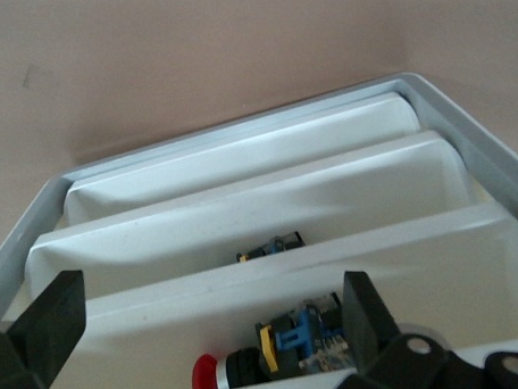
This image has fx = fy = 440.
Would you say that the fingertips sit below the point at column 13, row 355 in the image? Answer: no
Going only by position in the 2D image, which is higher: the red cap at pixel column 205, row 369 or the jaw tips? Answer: the jaw tips
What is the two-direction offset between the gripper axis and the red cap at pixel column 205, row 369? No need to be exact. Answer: left 1cm, down 6cm
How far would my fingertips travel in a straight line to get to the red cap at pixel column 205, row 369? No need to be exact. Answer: 7cm
